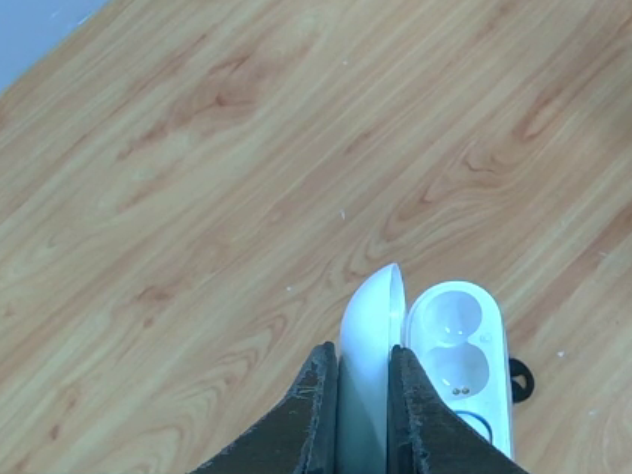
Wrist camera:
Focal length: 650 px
Query: Please tell me the depth of point column 352, row 172 as seen from the camera. (in cm)
Result: 47.3 cm
Query: Please tell me the depth of point column 574, row 449 as seen from the camera. (in cm)
Result: 37.2 cm
Query: Please tell me the depth of point column 587, row 12 as seen from the camera. (in cm)
Result: 47.9 cm
Query: Please tell me the depth of point column 575, row 349 as seen from the camera. (in cm)
Result: 39.3 cm
Query: Please tell me the depth of point column 355, row 429 as seen from the camera. (in cm)
Result: 13.0 cm
Query: Please tell me the depth of point column 512, row 270 as seen from the camera. (in cm)
Result: 42.1 cm
Query: What's the z-distance of point column 277, row 285 from the camera? (in cm)
Result: 45.4 cm
Query: How far does point column 574, row 449 sit from point column 352, row 172? (in cm)
Result: 23.8 cm
